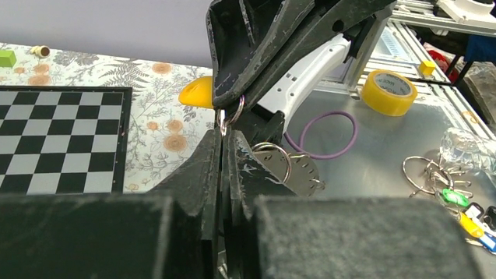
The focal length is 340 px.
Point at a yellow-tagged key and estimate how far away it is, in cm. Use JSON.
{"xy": [473, 230], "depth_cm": 50.8}
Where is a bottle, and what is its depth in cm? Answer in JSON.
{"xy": [478, 153], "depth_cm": 60.1}
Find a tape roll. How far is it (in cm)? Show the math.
Location: (388, 93)
Edges: (366, 82), (411, 104)
Apparent span = √((411 - 366)² + (104 - 82)²) = 50 px
True span ≈ 10.1 cm
Distance = focal length · true span / apparent span = 340 · 10.1 / 50 = 68.7 cm
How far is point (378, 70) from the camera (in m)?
0.758
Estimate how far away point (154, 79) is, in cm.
69.5
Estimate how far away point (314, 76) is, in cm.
48.3
